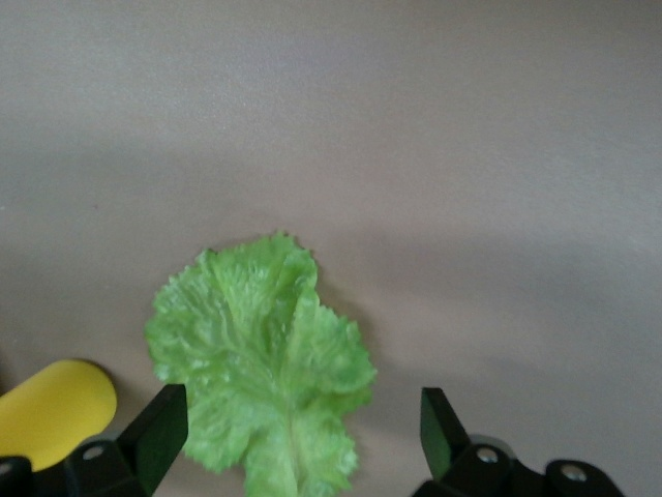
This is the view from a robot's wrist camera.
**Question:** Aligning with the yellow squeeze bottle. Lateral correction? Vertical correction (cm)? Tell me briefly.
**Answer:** 12.1 cm to the left and 2.0 cm down.

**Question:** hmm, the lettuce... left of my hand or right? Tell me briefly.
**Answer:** I'd say left.

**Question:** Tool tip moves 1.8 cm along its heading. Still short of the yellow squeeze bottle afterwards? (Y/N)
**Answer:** Y

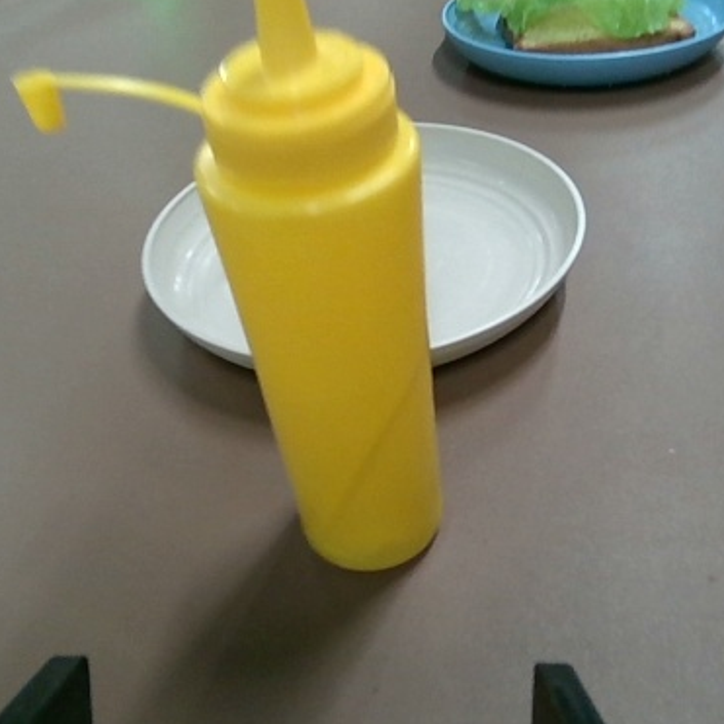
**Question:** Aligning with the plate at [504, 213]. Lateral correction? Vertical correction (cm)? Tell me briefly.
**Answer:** 7.8 cm to the right and 12.7 cm up.

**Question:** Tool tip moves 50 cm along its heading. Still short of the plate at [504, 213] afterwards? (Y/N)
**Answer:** N

